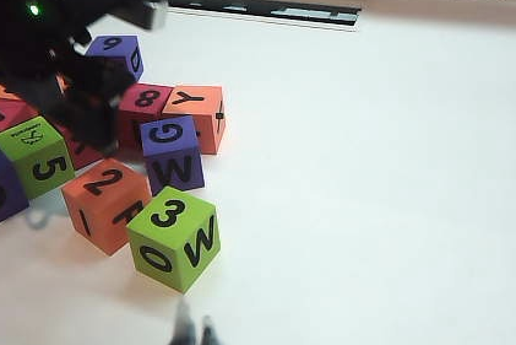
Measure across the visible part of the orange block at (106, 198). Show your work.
Real size ≈ 6.8 cm
Opposite edges: (80, 232), (130, 168)
Size in pixels = √((130 - 80)² + (232 - 168)²) = 81 px
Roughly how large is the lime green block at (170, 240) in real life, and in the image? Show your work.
Real size ≈ 7.5 cm
Opposite edges: (144, 273), (204, 200)
Size in pixels = √((204 - 144)² + (273 - 200)²) = 94 px
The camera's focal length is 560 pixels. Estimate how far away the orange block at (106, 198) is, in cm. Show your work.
Depth = focal length · real size / size in pixels = 560 · 6.8 / 81 = 47.0 cm
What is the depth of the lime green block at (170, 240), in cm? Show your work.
Depth = focal length · real size / size in pixels = 560 · 7.5 / 94 = 44.7 cm
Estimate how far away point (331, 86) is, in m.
0.657
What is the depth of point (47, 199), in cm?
52.9
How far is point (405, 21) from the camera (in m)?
0.781
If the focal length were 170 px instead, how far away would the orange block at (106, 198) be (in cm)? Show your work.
Depth = focal length · real size / size in pixels = 170 · 6.8 / 81 = 14.3 cm
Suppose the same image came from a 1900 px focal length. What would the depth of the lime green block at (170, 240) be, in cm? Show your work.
Depth = focal length · real size / size in pixels = 1900 · 7.5 / 94 = 151.6 cm
